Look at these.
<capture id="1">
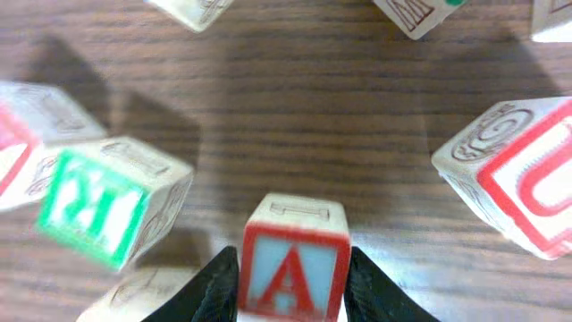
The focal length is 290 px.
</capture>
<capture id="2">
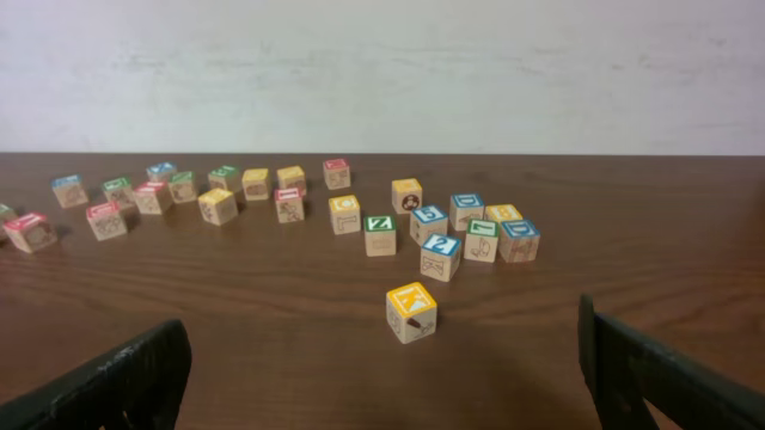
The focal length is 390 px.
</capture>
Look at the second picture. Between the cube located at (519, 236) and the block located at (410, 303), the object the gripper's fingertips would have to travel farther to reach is the cube.
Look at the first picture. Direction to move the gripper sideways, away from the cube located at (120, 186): right.
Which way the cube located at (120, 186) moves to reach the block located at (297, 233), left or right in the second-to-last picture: right.
